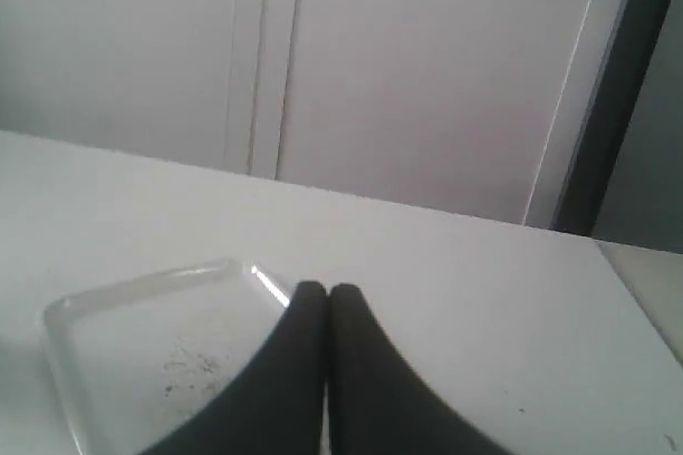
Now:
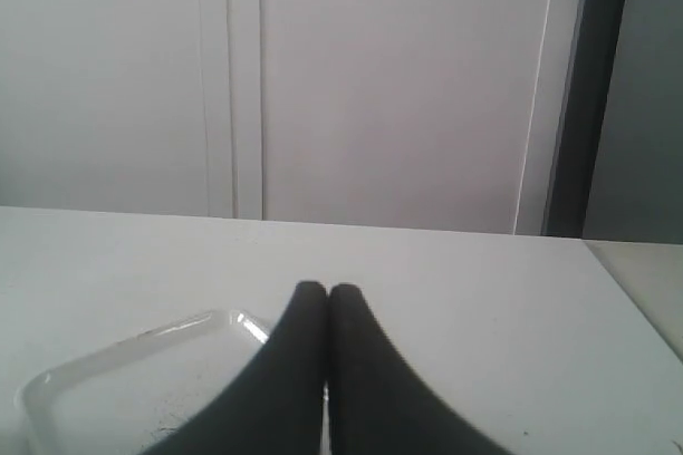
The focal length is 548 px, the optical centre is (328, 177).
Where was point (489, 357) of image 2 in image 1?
[492, 337]
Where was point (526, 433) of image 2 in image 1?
[522, 412]
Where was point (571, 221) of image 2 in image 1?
[582, 220]
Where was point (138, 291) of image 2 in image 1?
[157, 233]
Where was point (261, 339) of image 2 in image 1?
[273, 293]
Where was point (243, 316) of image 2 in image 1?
[257, 268]
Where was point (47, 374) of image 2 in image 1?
[66, 299]
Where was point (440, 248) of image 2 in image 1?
[453, 229]
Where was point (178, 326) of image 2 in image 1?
[194, 270]
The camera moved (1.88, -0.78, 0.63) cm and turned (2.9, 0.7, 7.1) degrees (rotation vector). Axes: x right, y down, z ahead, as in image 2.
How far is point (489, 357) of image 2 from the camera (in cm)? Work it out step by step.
In image 1: (492, 337)
Lens distortion: small
Corrected for the turn = (492, 337) rotated by (-2.9, -0.7, -7.1) degrees = (508, 345)
Disparity in x = 508 − 489 = 19 px
Pixels from centre = 508 − 328 = 180 px
Depth = (focal length × move right − pixels from centre × move ahead) ÷ disparity = (548 × 1.88 − 180 × 0.63) ÷ 19 = (1030.24 − 113.4) ÷ 19 = 916.84 ÷ 19 = 48.3 cm
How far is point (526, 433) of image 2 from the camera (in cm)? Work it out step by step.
In image 1: (522, 412)
Lens distortion: small
Corrected for the turn = (522, 412) rotated by (-2.9, -0.7, -7.1) degrees = (548, 418)
Disparity in x = 548 − 526 = 22 px
Pixels from centre = 548 − 328 = 220 px
Depth = (focal length × move right − pixels from centre × move ahead) ÷ disparity = (548 × 1.88 − 220 × 0.63) ÷ 22 = (1030.24 − 138.6) ÷ 22 = 891.64 ÷ 22 = 40.5 cm
